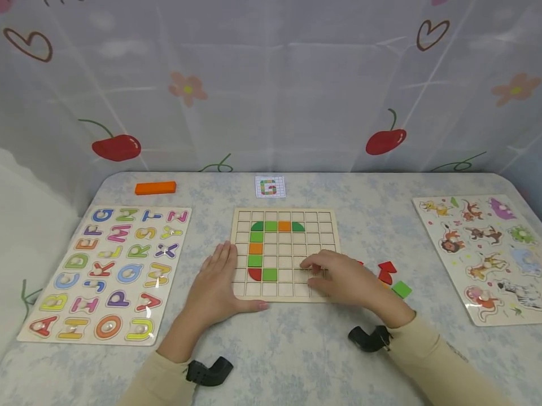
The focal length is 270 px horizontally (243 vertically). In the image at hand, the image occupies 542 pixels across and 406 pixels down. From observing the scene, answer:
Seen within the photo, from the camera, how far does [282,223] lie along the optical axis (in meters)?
0.58

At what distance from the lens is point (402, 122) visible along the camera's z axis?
588 millimetres

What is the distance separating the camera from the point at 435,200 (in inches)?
23.91

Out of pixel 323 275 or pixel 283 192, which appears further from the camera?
pixel 283 192

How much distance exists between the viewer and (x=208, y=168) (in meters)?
0.68

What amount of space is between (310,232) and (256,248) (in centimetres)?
11.8

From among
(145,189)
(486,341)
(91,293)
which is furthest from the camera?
(145,189)

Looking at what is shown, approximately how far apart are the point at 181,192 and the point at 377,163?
0.49m

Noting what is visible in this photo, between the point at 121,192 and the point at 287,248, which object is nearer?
the point at 287,248

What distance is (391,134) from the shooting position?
1.990ft

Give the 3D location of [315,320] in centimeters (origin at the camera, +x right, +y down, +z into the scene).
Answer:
(7.6, 22.3, 45.6)

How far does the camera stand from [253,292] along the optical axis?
0.48 metres

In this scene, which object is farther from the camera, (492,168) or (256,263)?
(492,168)

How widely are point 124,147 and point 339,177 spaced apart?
1.682 feet

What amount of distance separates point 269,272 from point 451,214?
0.42m

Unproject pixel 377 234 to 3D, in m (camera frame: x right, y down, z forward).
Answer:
(0.221, 0.074, 0.559)

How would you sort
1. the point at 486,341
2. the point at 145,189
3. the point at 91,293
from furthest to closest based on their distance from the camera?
the point at 145,189 → the point at 91,293 → the point at 486,341

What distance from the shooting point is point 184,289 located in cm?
49.1

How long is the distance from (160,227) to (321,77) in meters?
0.45

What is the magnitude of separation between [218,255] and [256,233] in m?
0.09

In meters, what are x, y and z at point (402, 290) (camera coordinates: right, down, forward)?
(0.237, 0.176, 0.483)

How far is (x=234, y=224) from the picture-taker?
57.9 cm

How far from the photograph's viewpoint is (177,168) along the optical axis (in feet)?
2.24
